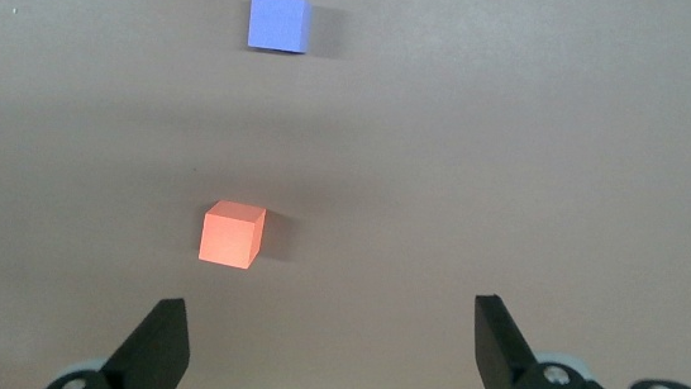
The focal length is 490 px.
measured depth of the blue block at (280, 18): 55.5 centimetres
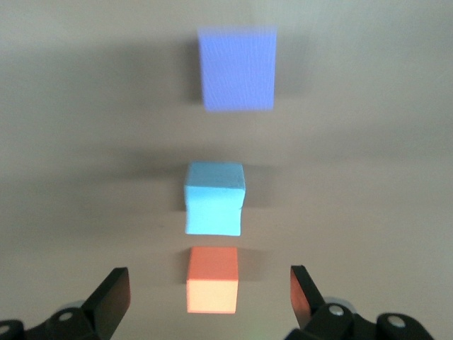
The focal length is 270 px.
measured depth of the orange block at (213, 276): 34.9 centimetres
